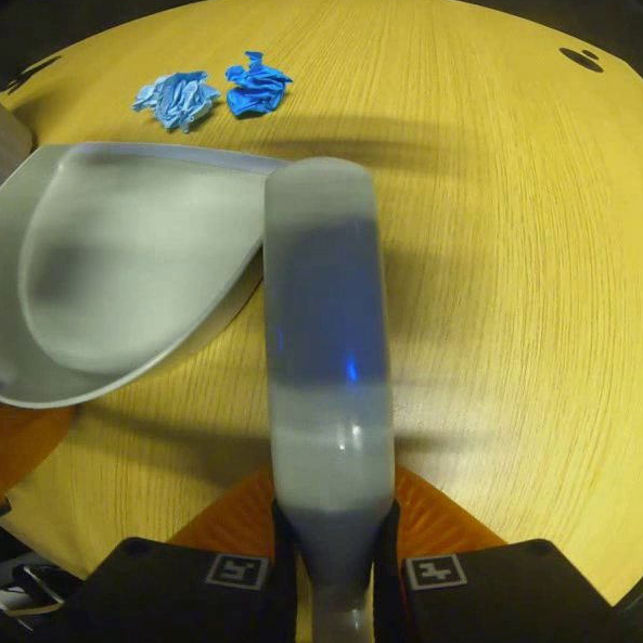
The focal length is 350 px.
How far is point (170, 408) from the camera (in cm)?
16.1
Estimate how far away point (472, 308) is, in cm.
15.3
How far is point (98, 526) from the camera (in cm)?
15.8
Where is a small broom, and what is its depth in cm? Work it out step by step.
Pixel: (329, 346)
Edge pixels: (270, 440), (391, 433)
Apparent size = sqrt((391 - 270)^2 + (440 - 433)^2) = 121 px
Actual size ≈ 3.7 cm
Depth = focal length * actual size / apparent size = 350 * 3.7 / 121 = 10.7 cm
